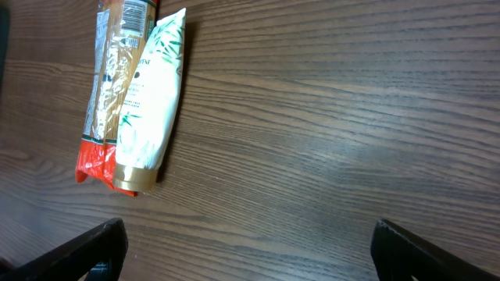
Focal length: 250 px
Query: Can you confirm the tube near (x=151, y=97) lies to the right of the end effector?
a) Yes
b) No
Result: b) No
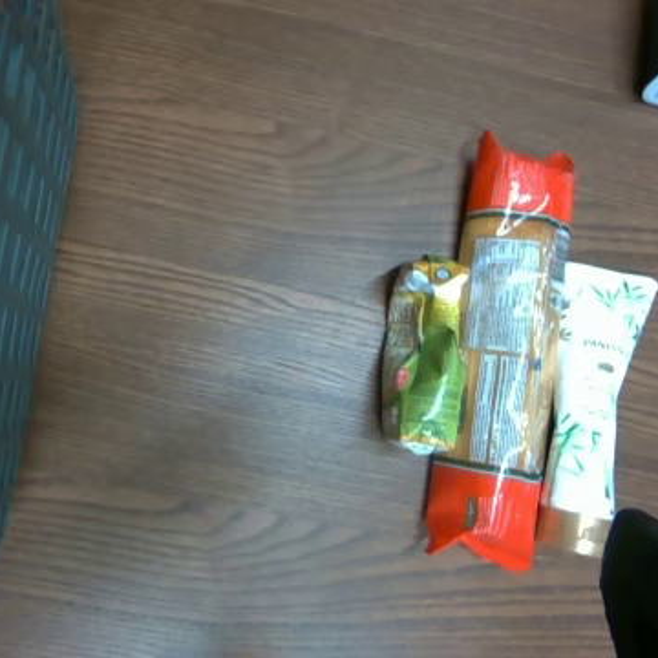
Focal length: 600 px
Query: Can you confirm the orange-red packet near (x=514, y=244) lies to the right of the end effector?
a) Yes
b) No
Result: a) Yes
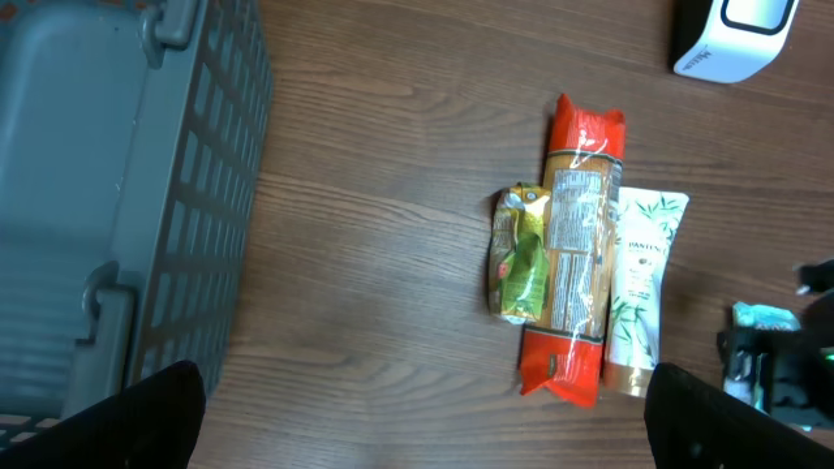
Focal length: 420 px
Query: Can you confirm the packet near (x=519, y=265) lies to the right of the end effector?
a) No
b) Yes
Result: b) Yes
